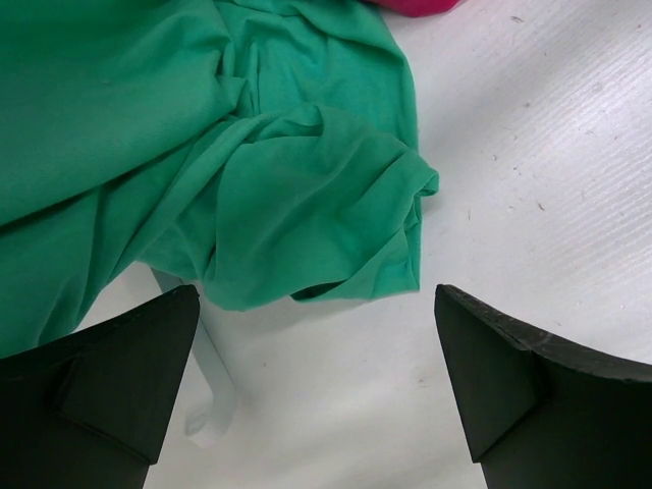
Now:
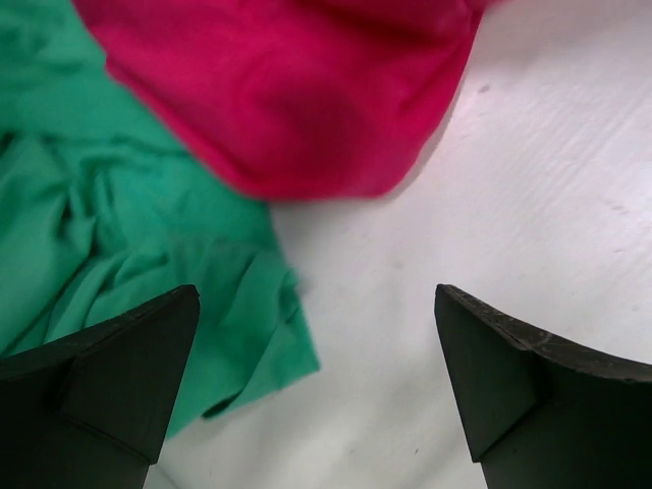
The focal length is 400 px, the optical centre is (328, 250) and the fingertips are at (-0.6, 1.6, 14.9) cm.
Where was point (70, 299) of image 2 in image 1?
[212, 141]
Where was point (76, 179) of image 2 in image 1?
[234, 41]
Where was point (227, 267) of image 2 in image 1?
[375, 155]
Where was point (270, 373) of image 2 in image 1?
[373, 275]
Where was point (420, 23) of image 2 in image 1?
out of view
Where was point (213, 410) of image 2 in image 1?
[304, 294]
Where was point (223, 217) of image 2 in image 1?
[370, 115]
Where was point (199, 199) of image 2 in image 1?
[348, 92]
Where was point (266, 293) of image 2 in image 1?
[403, 193]
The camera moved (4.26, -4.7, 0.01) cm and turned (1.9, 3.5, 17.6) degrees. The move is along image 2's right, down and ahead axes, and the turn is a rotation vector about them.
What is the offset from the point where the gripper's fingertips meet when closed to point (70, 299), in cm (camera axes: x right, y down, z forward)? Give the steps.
Match in image 1: (212, 141)
Lens distortion: small
With the camera's turn undone = (212, 141) rotated by (-1.9, -3.5, -17.6) degrees = (160, 197)
Parallax in y = 197 − 299 = -102 px
Pixels from centre = 197 − 250 = -53 px
Depth = (focal length × move down − pixels from centre × move ahead) ÷ parallax = (400 × (-4.7) − (-53) × 0.01) ÷ (-102) = (-1880 − (-0.53)) ÷ (-102) = -1879.47 ÷ (-102) = 18.4 cm
Right of the camera = (x − centre x) × depth ÷ focal length = (70 − 328) × 18.4 ÷ 400 = -11.9 cm
Down from the camera = (y − centre y) × depth ÷ focal length = (299 − 250) × 18.4 ÷ 400 = 2.3 cm
From the fingertips = (right, down, depth) − fingertips = (-11.9, 2.3, 18.4) − (-0.6, 1.6, 14.9) = (-11.3, 0.7, 3.5) cm
Between the fingers? no
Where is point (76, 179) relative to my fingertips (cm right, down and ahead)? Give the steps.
Match in image 1: (234, 41)
Lens distortion: small
With the camera's turn undone = (234, 41) rotated by (-1.9, -3.5, -17.6) degrees = (152, 95)
Parallax in y = 95 − 179 = -84 px
Pixels from centre = 95 − 250 = -155 px
Depth = (focal length × move down − pixels from centre × move ahead) ÷ parallax = (400 × (-4.7) − (-155) × 0.01) ÷ (-84) = (-1880 − (-1.55)) ÷ (-84) = -1878.45 ÷ (-84) = 22.4 cm
Right of the camera ≈ -14.3 cm
Down from the camera ≈ -4.0 cm
From the fingertips = (right, down, depth) − fingertips = (-14.3, -4.0, 22.4) − (-0.6, 1.6, 14.9) = (-13.7, -5.6, 7.5) cm
Between the fingers? no
